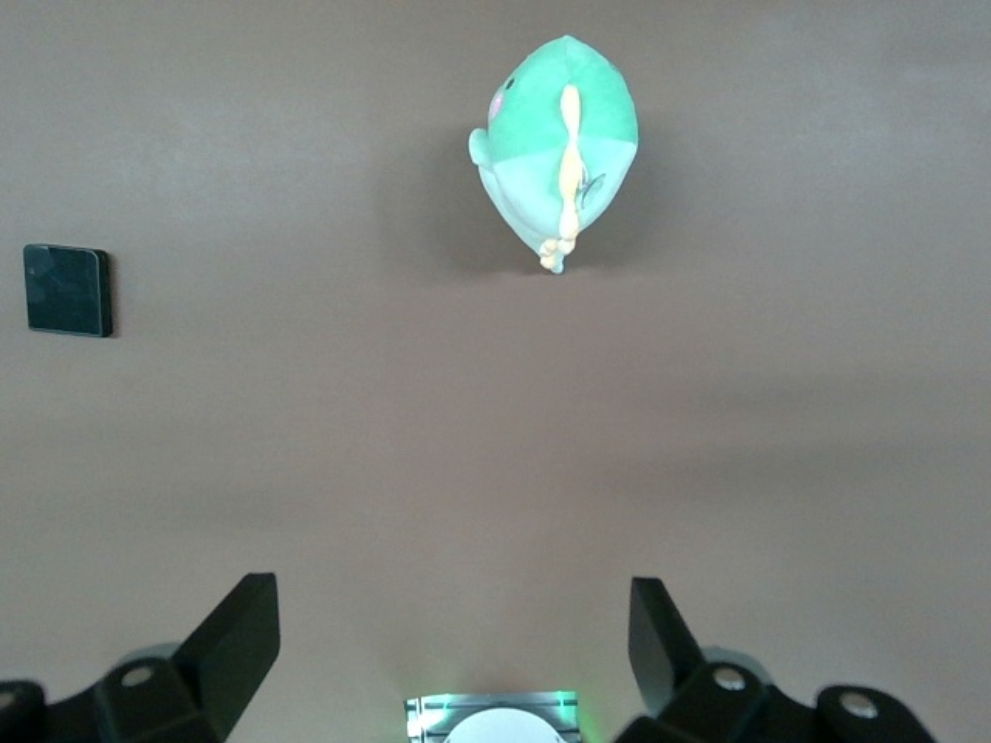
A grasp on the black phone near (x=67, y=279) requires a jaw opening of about 7.7 cm.
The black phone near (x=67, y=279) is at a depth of 56.9 cm.
